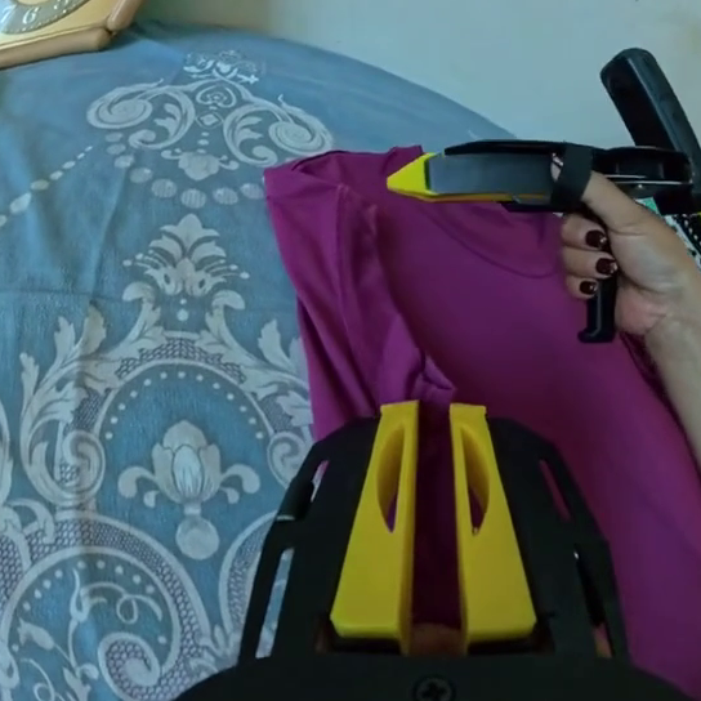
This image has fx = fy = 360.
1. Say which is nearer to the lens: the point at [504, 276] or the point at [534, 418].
the point at [534, 418]
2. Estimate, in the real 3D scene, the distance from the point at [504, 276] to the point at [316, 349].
27.6 cm
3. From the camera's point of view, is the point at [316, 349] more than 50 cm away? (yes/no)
no
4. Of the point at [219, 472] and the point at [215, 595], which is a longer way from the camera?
the point at [219, 472]
